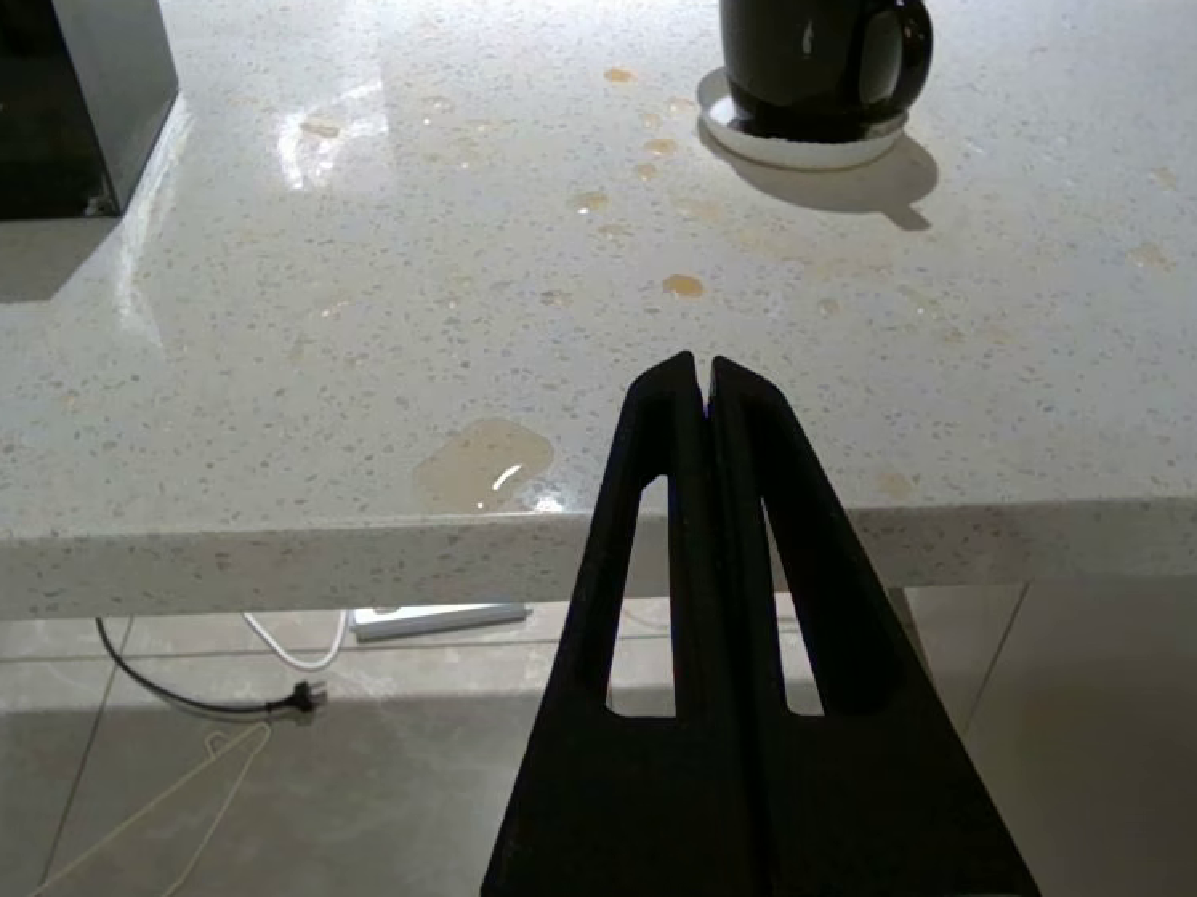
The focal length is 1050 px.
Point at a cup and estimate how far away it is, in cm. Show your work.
Position in the image: (819, 10)
Edge pixels: (721, 8), (928, 19)
Size in pixels = √((928 - 721)² + (19 - 8)²) = 207 px
Actual size ≈ 8.9 cm
Depth = focal length × actual size / size in pixels = 1050 × 8.9 / 207 = 45.1 cm
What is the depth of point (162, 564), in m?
0.316
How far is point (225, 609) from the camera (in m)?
0.328
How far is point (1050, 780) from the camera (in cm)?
92.3
